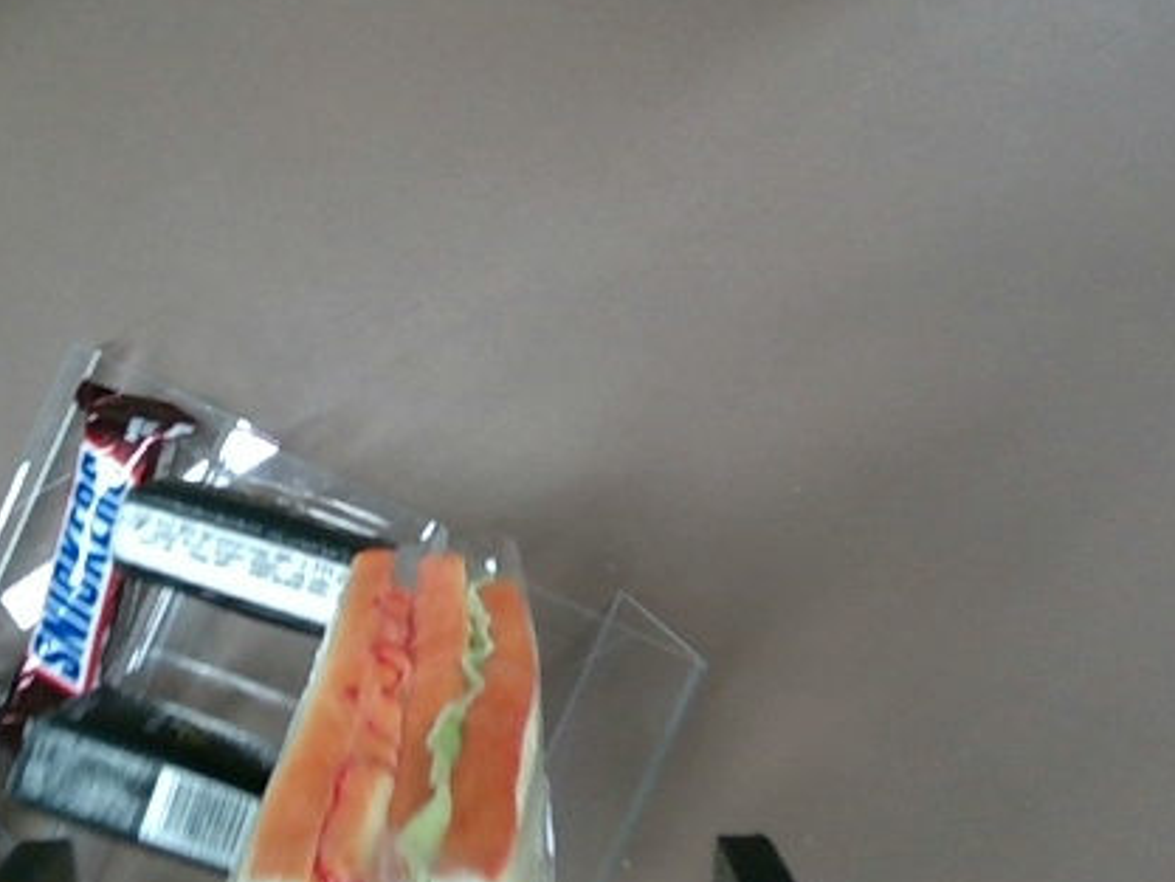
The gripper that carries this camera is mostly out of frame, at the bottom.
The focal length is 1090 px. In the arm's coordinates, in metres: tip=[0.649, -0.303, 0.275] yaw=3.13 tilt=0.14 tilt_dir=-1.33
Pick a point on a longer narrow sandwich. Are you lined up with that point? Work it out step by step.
Longer narrow sandwich: at (390, 874)
Where the gripper would land: (439, 742)
Error right in the picture ≈ -0.008 m
Error up in the picture ≈ -0.017 m
Picture right, in the arm's axes = (cos(yaw), sin(yaw)) = (cos(3.13), sin(3.13)) = (-1.000, 0.012)
Picture up, in the arm's axes = (-sin(yaw), cos(yaw)) = (-0.012, -1.000)
Move = error right × picture right + error up × picture up = -0.008 × (-1.000, 0.012) + (-0.017) × (-0.012, -1.000) = (0.008, 0.017) m
Target = tip + move = (0.649, -0.303) + (0.008, 0.017) = (0.657, -0.286) m
Distance to move = √(0.008² + 0.017²) = 0.019 m
Lined up (within 0.02 m)? 0.019 < 0.02, so yes
